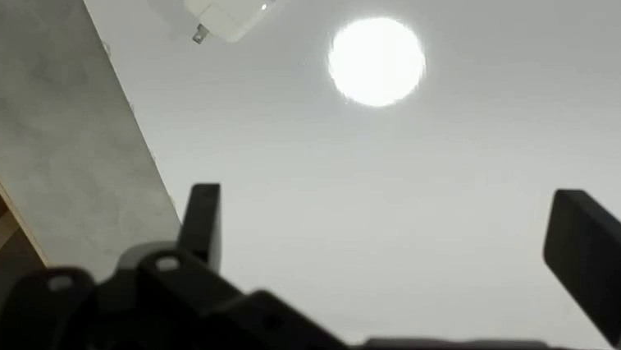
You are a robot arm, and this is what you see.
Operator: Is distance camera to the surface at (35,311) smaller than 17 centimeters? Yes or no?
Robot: yes
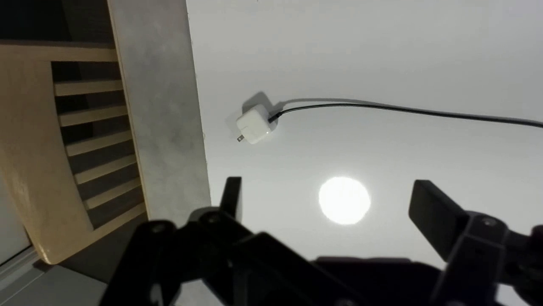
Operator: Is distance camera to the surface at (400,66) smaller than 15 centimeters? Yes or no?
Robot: no
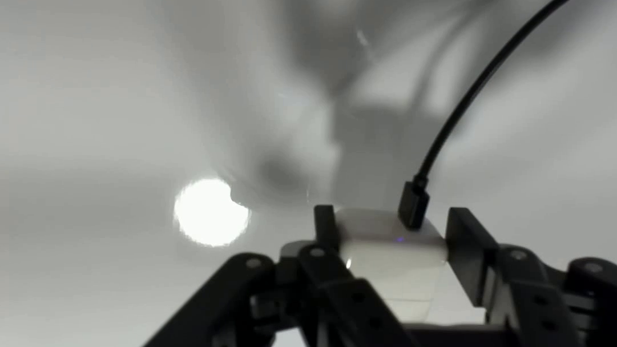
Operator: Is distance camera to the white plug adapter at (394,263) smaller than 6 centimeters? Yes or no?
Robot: no
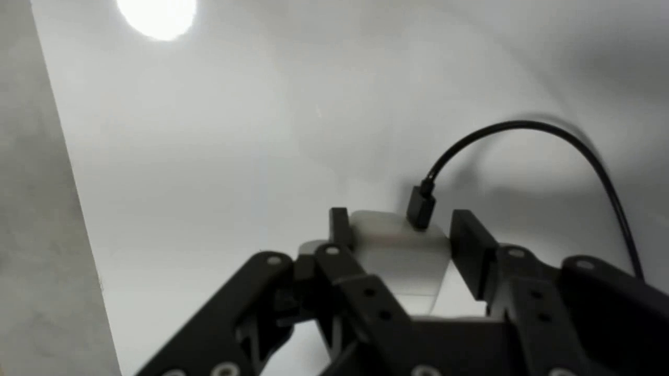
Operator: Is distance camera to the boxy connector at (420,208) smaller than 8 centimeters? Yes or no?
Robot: no
